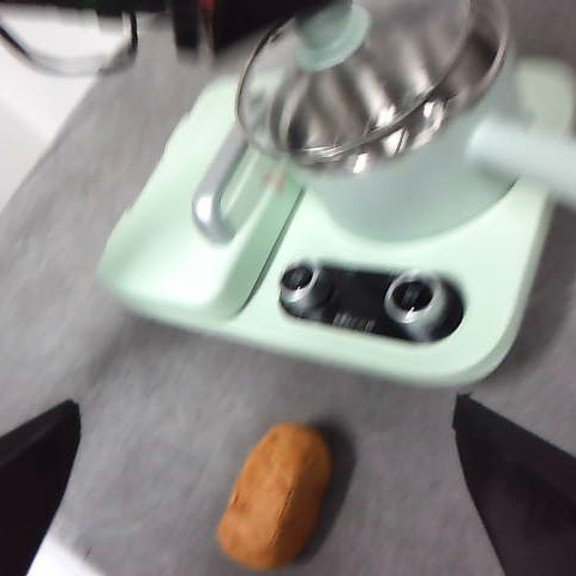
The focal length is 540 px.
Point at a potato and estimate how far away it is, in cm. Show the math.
Pixel: (269, 521)
Edges: (237, 481), (319, 512)
Apparent span = √((319 - 237)² + (512 - 481)²) = 88 px
Physical span ≈ 5.7 cm
Distance = focal length · physical span / apparent span = 540 · 5.7 / 88 = 35.0 cm
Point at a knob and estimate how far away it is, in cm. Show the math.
Pixel: (306, 288)
Edges: (289, 266), (315, 308)
Apparent span = √((315 - 289)² + (308 - 266)²) = 49 px
Physical span ≈ 3.5 cm
Distance = focal length · physical span / apparent span = 540 · 3.5 / 49 = 38.6 cm
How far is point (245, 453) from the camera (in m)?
0.412
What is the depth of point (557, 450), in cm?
9.6
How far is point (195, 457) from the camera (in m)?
0.434
